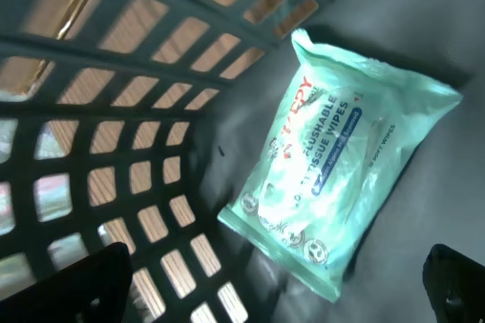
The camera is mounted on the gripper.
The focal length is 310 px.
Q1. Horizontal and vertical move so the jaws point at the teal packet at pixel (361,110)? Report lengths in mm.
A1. I'd say 39 millimeters to the right and 28 millimeters up.

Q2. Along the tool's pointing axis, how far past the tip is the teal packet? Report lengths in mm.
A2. Close to 63 millimeters.

